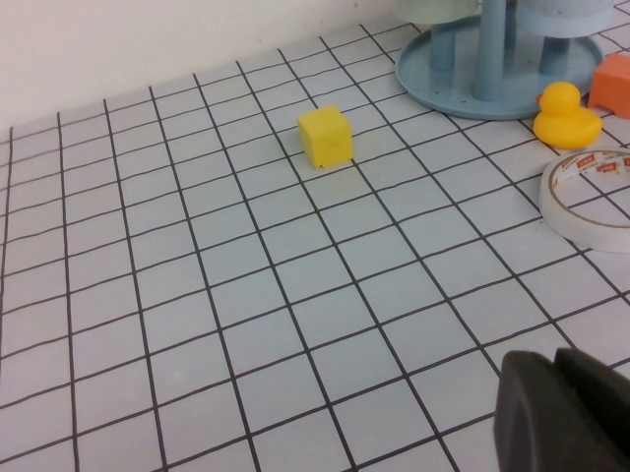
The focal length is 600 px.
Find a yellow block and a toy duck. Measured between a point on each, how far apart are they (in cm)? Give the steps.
Yellow block: pixel (325, 128), depth ≈ 47.7 cm
Toy duck: pixel (565, 125), depth ≈ 46.6 cm
Gap in the image plane ≈ 18.5 cm
Depth gap = 47.7 − 46.6 = 1.1 cm
Total distance = √(gap in the image plane² + depth gap²) = √(18.5² + 1.1²) = 18.5 cm
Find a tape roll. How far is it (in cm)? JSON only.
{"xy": [602, 236], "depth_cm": 38.9}
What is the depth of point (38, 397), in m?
0.370
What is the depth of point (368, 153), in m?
0.504
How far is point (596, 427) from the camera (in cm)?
8.5
